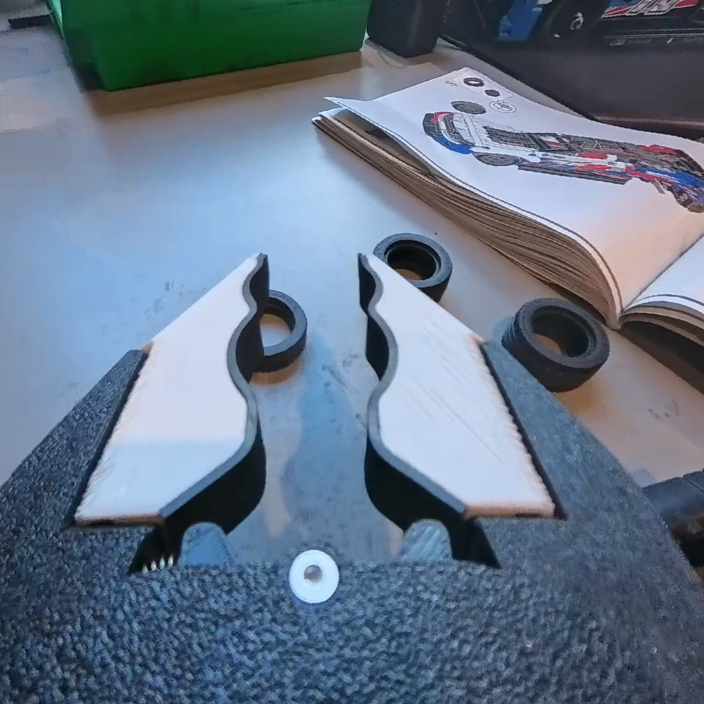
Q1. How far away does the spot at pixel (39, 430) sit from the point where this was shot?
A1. about 7.0 inches

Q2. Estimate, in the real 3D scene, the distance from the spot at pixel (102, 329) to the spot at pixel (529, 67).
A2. about 17.7 inches

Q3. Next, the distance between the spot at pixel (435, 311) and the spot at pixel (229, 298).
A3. about 2.1 inches

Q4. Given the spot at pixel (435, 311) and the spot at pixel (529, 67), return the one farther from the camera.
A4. the spot at pixel (529, 67)

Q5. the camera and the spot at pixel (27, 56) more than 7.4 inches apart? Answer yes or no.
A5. yes

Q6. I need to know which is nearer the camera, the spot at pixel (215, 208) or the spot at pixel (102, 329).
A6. the spot at pixel (102, 329)

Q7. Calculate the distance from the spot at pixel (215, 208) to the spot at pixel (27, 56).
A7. about 12.1 inches

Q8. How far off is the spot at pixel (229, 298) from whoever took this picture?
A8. about 4.3 inches

